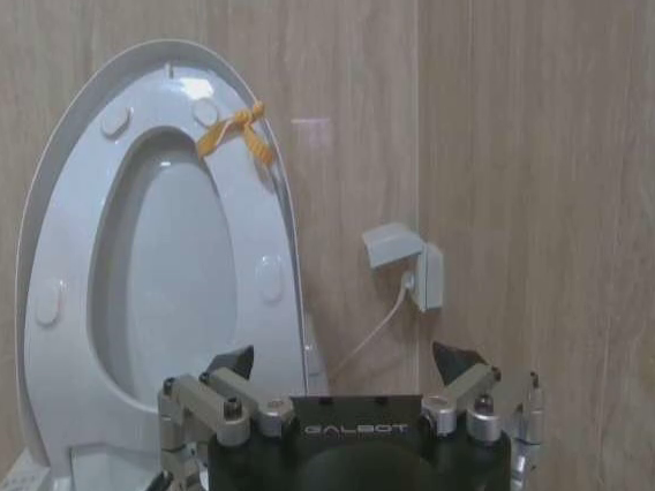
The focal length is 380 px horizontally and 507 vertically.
Operator: Next, the distance between the spot at (67, 0) and the lid at (166, 272).
Robot: I'd say 53.3 cm.
Operator: I'm trying to tell which is farther from the camera, the lid at (166, 272) or the spot at (67, 0).
Robot: The more distant is the spot at (67, 0).
Operator: How far is the spot at (581, 263) from me, looking through this camera?
Robot: It's roughly 36.9 cm from the lens.
